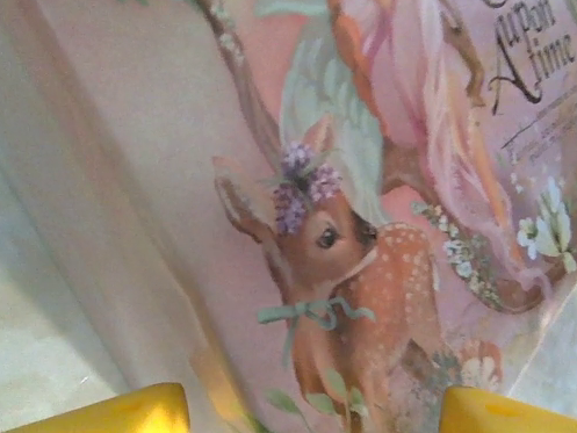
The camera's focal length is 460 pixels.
Find out if the surface at (x=395, y=264) is farther than 20 cm from the camera
Return a boolean.
False
Which is more close to camera, the surface at (x=528, y=375) or the surface at (x=13, y=316)?
The surface at (x=13, y=316), by the look of it.
Less than 7 cm between the lens and the surface at (x=392, y=235)? Return a boolean.
False
Give me the depth of the surface at (x=187, y=47).
I'd estimate 7.4 cm.
Please compare the surface at (x=408, y=259) and the surface at (x=195, y=11) and say which is nearer to the camera.
Pretty sure it's the surface at (x=195, y=11).
